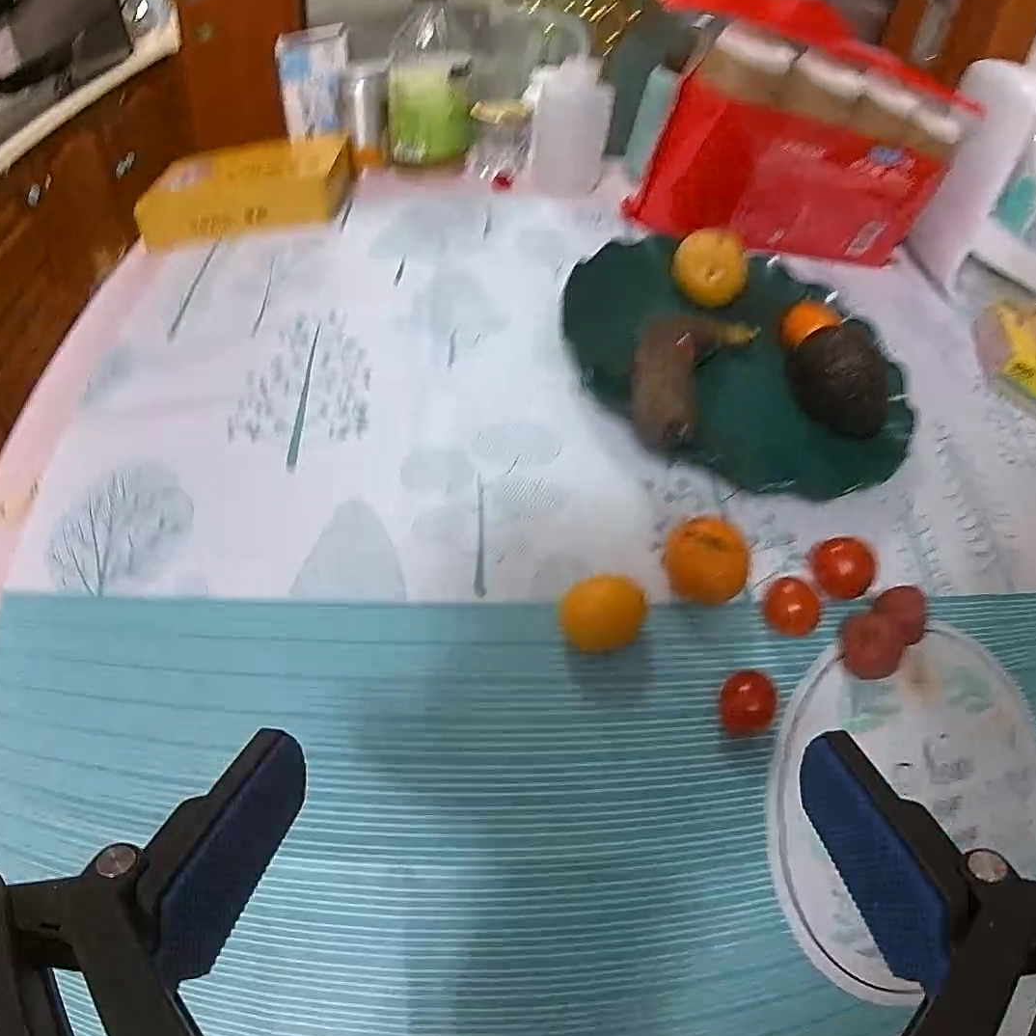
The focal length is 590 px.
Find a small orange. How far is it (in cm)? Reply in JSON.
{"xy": [706, 552], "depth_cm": 24.5}
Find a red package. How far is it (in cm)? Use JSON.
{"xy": [766, 173], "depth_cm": 35.4}
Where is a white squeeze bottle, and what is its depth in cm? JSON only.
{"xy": [573, 112], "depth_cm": 38.3}
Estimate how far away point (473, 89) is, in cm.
38.9
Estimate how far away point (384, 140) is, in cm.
41.8
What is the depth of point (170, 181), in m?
0.357
